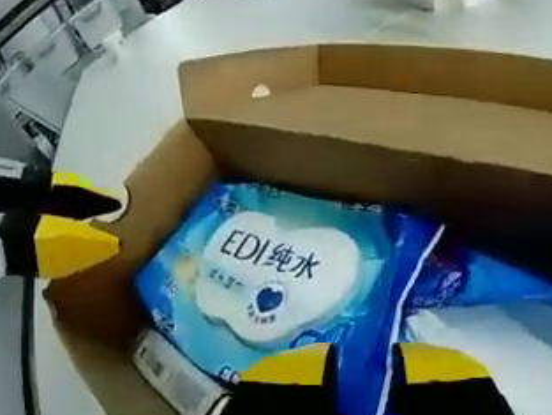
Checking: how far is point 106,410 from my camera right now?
About 128 mm
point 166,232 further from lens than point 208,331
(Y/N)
Y
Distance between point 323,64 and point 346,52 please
About 27 mm
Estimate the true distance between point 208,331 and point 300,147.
About 110 mm
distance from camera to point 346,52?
About 298 mm
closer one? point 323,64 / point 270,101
Point 270,101
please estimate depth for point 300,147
About 180 mm
